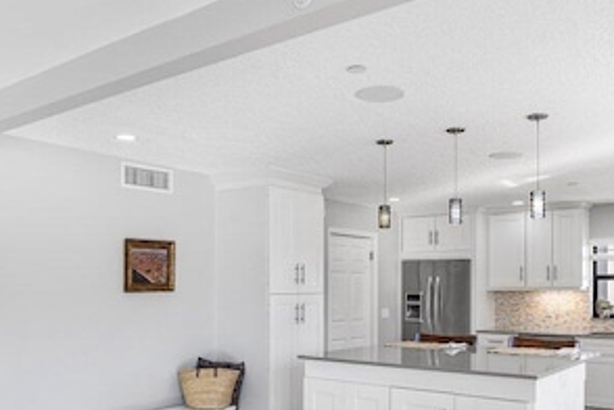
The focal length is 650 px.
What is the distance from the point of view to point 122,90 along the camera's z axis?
279cm

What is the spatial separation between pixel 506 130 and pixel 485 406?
184 centimetres

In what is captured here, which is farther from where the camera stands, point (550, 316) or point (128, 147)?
point (550, 316)

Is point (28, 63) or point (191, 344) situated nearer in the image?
point (28, 63)

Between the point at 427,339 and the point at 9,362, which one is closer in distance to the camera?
the point at 9,362

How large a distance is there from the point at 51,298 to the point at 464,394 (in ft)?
9.22

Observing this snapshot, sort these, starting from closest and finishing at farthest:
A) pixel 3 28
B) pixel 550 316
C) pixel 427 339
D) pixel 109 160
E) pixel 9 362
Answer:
1. pixel 3 28
2. pixel 9 362
3. pixel 109 160
4. pixel 427 339
5. pixel 550 316

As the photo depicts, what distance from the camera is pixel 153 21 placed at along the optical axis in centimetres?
251

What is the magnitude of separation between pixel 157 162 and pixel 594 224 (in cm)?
509

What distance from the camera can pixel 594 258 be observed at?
24.3 ft

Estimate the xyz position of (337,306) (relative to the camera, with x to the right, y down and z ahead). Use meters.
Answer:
(0.31, 1.07, 6.61)

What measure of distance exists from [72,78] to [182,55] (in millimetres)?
721

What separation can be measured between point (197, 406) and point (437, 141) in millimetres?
2705

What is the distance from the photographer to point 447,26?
8.68ft

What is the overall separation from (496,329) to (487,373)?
4.93 metres

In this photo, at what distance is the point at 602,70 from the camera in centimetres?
313

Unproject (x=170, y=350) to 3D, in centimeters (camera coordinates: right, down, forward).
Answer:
(-112, 119, 515)

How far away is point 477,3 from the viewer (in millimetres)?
2459

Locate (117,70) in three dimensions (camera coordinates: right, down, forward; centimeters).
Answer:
(-75, -52, 267)

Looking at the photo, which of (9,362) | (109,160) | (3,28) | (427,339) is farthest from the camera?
(427,339)

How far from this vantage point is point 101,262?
4.69 meters

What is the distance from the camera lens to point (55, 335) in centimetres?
434

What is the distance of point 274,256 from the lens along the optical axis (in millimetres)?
5419
